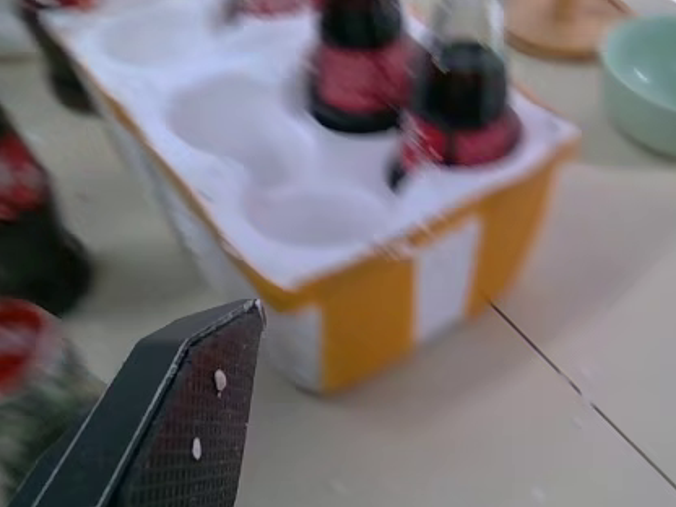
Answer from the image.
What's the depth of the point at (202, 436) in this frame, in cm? 7.6 cm.
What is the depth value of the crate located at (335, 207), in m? 0.316 m.
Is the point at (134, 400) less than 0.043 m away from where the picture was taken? No.
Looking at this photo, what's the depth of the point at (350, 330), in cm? 27.7 cm.
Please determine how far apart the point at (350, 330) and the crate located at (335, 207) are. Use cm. 6.9 cm.
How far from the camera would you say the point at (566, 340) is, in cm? 34.6 cm.
